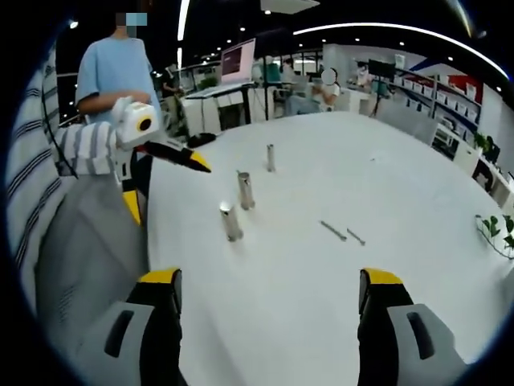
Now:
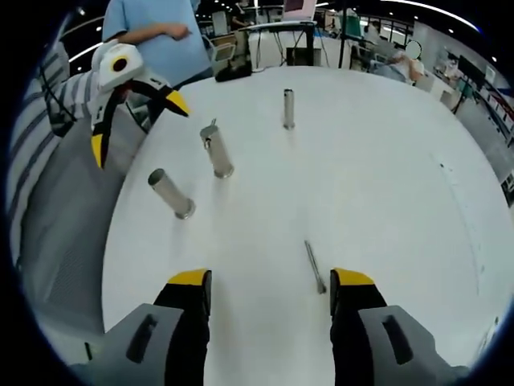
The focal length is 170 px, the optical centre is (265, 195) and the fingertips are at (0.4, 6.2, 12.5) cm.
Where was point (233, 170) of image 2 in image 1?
[254, 203]
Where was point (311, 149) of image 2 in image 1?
[293, 179]
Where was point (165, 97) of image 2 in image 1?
[189, 157]
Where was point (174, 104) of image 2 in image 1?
[198, 162]
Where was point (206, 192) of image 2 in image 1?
[244, 220]
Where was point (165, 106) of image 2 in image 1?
[185, 166]
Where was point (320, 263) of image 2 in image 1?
[337, 229]
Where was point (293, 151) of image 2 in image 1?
[285, 182]
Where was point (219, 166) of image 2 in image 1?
[249, 201]
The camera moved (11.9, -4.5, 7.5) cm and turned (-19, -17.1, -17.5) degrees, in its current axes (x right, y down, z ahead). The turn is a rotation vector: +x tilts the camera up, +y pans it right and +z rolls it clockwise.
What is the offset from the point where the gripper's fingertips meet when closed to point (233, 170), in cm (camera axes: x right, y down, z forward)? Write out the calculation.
Match in image 1: (254, 203)
Lens distortion: small
Corrected for the turn = (254, 203) rotated by (19, 17.1, 17.5) degrees = (313, 149)
Disparity in x = 313 − 233 = 80 px
Pixels from centre = 313 − 265 = 48 px
Depth = (focal length × move right − pixels from centre × move ahead) ÷ disparity = (170 × 11.9 − 48 × 7.5) ÷ 80 = (2023 − 360) ÷ 80 = 1663 ÷ 80 = 20.8 cm
Right of the camera ≈ -4.1 cm
Down from the camera ≈ -3.2 cm
From the fingertips = (right, down, depth) − fingertips = (-4.1, -3.2, 20.8) − (0.4, 6.2, 12.5) = (-4.5, -9.4, 8.3) cm
Would closing now pinch that exact spot? no
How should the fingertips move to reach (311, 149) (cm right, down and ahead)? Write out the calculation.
Match in image 1: (293, 179)
Lens distortion: small
Corrected for the turn = (293, 179) rotated by (19, 17.1, 17.5) degrees = (369, 134)
Disparity in x = 369 − 311 = 58 px
Pixels from centre = 369 − 265 = 104 px
Depth = (focal length × move right − pixels from centre × move ahead) ÷ disparity = (170 × 11.9 − 104 × 7.5) ÷ 58 = (2023 − 780) ÷ 58 = 1243 ÷ 58 = 21.4 cm
Right of the camera ≈ 6.0 cm
Down from the camera ≈ -6.1 cm
From the fingertips = (right, down, depth) − fingertips = (6.0, -6.1, 21.4) − (0.4, 6.2, 12.5) = (5.6, -12.3, 8.9) cm
Would closing now pinch that exact spot? no
